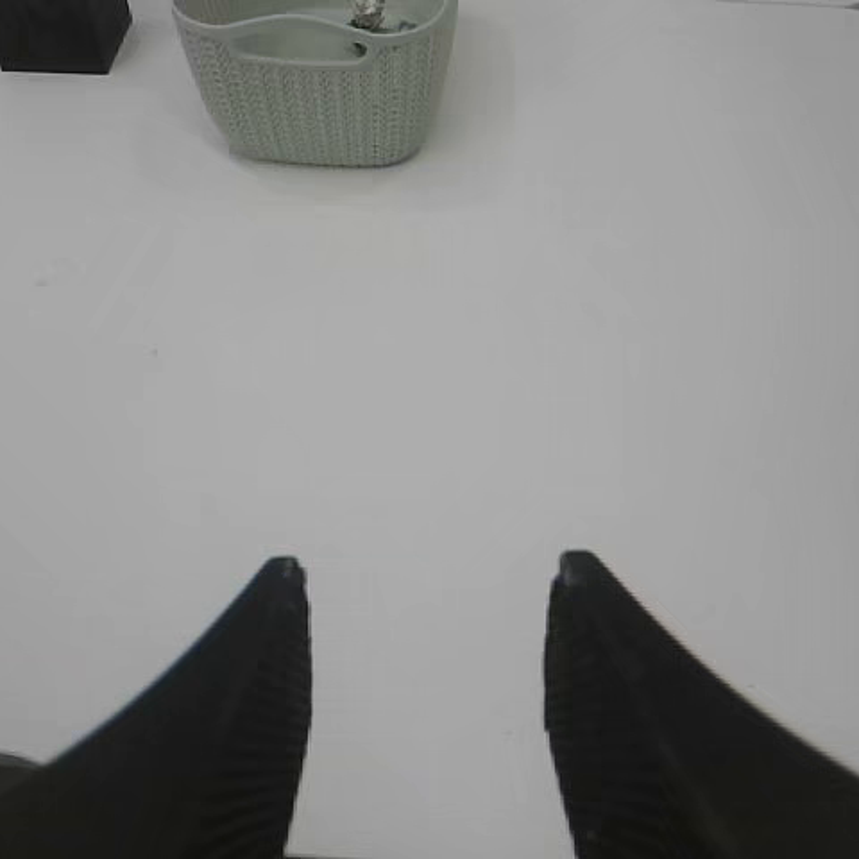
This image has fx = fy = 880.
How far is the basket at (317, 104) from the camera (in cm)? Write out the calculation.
Real size ~ 13.7 cm
Edge pixels: (195, 84), (442, 84)
Apparent size = 442 - 195 = 247 px
Distance = focal length * real size / apparent size = 880 * 13.7 / 247 = 48.8 cm
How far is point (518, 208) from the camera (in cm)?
51.0
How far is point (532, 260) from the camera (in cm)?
48.3
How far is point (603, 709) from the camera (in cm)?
9.1
